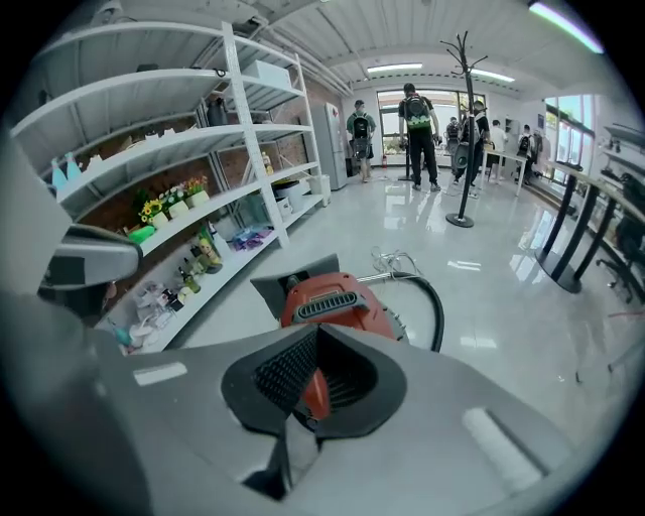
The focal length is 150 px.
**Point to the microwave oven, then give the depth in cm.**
no microwave oven in view

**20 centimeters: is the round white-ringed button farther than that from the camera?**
round white-ringed button not visible

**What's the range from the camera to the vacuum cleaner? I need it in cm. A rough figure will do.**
25

